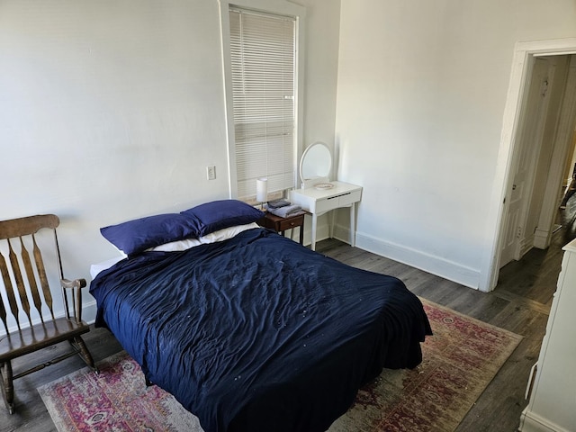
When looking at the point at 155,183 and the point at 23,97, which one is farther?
the point at 155,183

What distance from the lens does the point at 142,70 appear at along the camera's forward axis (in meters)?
2.85

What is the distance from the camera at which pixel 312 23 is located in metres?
3.87

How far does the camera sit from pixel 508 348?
270 cm

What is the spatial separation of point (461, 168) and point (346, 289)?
6.05ft

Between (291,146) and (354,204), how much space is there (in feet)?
3.25

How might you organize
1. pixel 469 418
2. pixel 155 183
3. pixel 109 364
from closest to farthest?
pixel 469 418, pixel 109 364, pixel 155 183

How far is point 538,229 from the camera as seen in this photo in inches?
174

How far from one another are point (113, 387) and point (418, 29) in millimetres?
3747

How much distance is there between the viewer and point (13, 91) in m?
2.37

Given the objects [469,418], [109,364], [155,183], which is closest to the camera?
[469,418]

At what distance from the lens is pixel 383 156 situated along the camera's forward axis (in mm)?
4008

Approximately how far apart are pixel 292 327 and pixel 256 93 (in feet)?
7.86

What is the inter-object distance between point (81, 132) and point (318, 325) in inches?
82.0

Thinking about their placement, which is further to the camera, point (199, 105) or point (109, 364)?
point (199, 105)

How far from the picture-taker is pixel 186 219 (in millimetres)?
3010

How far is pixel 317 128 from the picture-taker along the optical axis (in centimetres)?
423

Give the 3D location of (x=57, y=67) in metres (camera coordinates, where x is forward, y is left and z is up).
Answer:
(2.49, 1.51, 0.97)

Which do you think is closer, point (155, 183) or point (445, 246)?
point (155, 183)

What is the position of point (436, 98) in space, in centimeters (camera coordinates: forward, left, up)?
(348, -135, 107)

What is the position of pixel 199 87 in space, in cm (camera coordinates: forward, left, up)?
(318, 74, 107)

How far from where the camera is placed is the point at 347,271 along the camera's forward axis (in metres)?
2.58

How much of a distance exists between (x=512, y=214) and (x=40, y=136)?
4077 mm
